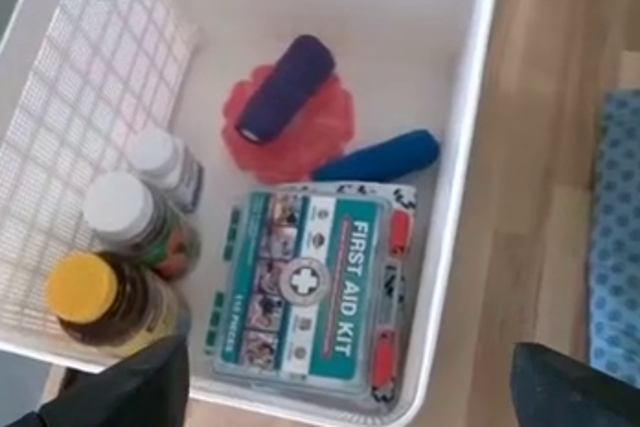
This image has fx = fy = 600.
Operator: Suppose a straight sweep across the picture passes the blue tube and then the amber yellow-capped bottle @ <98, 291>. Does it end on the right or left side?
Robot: Left
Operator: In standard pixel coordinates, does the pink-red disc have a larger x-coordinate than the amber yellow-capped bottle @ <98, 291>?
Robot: Yes
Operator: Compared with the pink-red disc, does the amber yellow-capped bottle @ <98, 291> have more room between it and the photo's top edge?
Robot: Yes
